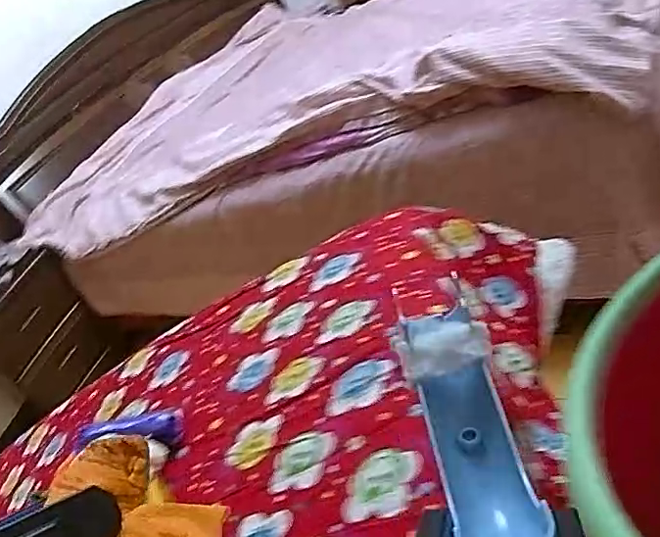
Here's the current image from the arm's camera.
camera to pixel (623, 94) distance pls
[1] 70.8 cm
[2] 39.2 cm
[1]
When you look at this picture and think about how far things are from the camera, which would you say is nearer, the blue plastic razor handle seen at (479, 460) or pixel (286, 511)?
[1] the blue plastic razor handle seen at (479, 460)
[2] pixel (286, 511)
[1]
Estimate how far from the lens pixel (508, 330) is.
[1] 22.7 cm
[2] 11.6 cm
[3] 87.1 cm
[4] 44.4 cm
[4]
